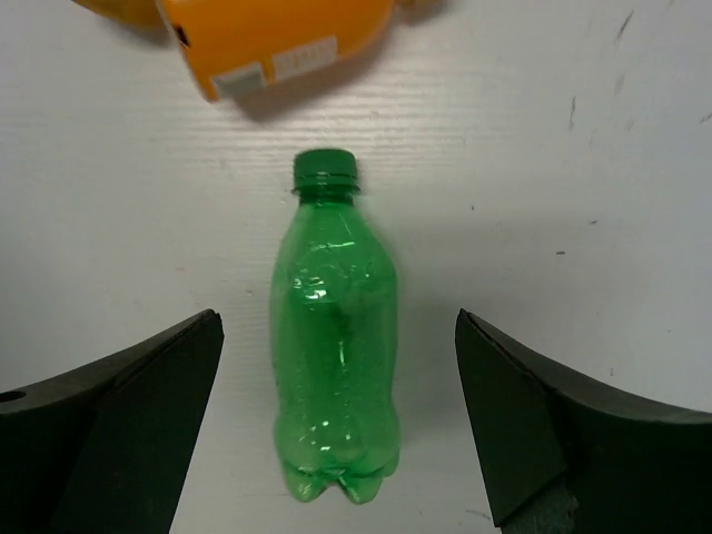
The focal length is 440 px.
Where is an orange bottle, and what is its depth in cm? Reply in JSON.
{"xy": [279, 33], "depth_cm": 15.6}
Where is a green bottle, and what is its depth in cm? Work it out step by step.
Pixel: (335, 279)
Edge pixels: (332, 148), (335, 483)
Apparent size = √((335 - 332)² + (483 - 148)²) = 335 px
Real size ≈ 15.3 cm
Depth = focal length · real size / apparent size = 440 · 15.3 / 335 = 20.1 cm
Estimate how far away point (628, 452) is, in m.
0.056
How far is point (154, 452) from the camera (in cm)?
10.1
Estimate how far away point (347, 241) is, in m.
0.203
